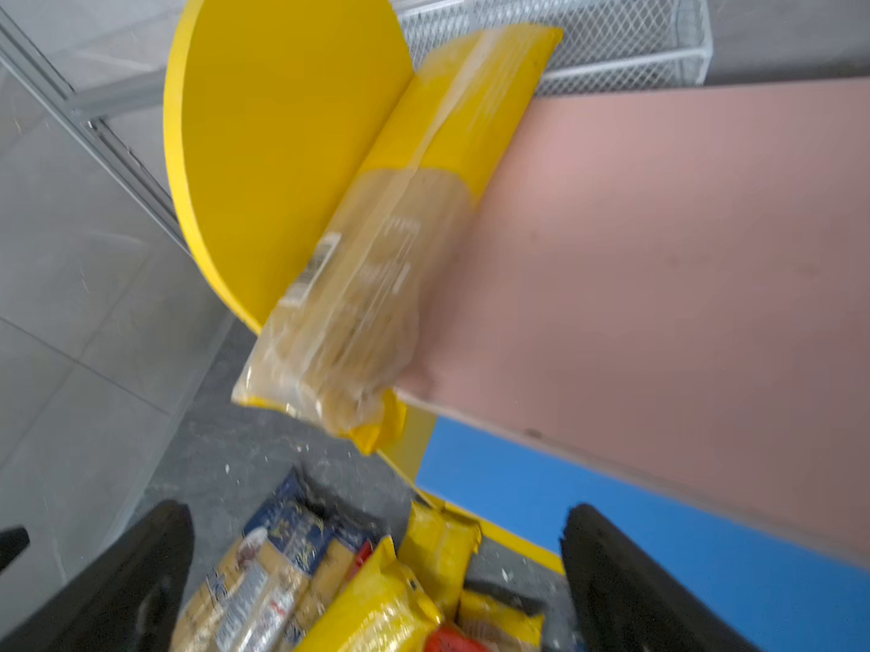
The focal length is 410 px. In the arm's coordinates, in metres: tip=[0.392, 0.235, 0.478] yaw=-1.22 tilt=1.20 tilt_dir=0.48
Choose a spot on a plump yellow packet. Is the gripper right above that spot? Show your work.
Plump yellow packet: at (496, 625)
Spot straight below the gripper: (511, 626)
Offset right in the image ≈ -0.015 m
Offset up in the image ≈ 0.001 m
Image right, in the arm's axes = (cos(yaw), sin(yaw)) = (cos(-1.22), sin(-1.22)) = (0.344, -0.939)
Image up, in the arm's axes = (-sin(yaw), cos(yaw)) = (0.939, 0.344)
Move = offset right · image right + offset up · image up = -0.015 · (0.344, -0.939) + 0.001 · (0.939, 0.344) = (-0.004, 0.014) m
Goal = tip + move = (0.392, 0.235) + (-0.004, 0.014) = (0.388, 0.249) m
Length of the move = √((-0.004)² + 0.014²) = 0.015 m
Lined up (within 0.02 m)? 0.015 < 0.02, so yes
